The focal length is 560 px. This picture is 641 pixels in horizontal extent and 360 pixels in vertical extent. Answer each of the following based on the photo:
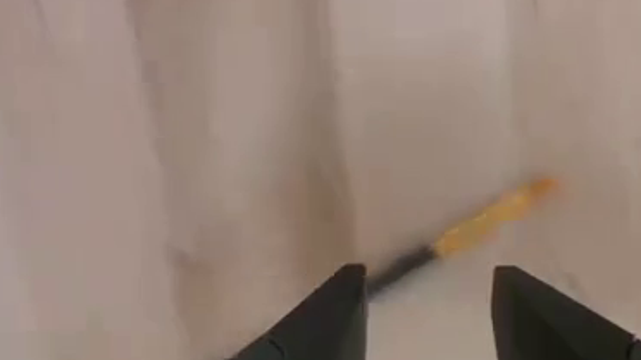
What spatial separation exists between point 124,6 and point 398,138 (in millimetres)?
76

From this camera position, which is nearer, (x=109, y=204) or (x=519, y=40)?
(x=519, y=40)

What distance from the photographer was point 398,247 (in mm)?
141

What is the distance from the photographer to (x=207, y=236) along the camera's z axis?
0.153 metres

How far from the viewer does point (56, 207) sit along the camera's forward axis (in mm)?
162

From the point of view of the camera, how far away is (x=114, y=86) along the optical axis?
0.154 meters

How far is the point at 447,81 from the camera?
0.438 ft

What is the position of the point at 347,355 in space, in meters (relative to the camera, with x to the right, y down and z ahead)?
(0.004, 0.026, 0.081)

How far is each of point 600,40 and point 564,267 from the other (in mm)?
54

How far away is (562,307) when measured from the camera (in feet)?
0.260

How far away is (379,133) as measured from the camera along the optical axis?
13.9 centimetres

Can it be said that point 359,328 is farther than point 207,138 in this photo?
No

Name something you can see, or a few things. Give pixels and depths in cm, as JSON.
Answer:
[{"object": "dark-handled brush", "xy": [479, 228], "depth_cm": 13.5}]

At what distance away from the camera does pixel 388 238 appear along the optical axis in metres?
0.141

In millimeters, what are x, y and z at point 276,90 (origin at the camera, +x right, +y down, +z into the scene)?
(-10, -22, 144)

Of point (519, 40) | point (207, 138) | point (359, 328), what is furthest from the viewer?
point (207, 138)

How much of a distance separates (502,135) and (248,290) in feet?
0.254

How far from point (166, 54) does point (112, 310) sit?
0.237 feet
